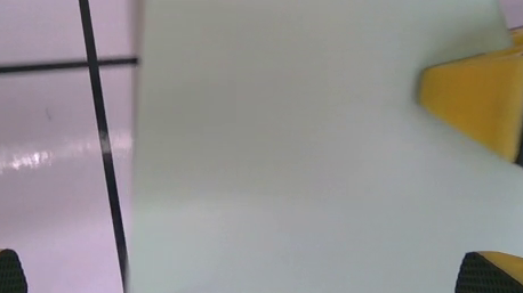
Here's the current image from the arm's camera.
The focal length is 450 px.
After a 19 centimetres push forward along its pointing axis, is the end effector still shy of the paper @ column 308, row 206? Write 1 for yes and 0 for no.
0
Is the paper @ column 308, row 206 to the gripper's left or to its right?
Right
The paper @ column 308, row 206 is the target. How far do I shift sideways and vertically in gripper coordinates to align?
3.0 centimetres to the right; 5.3 centimetres down
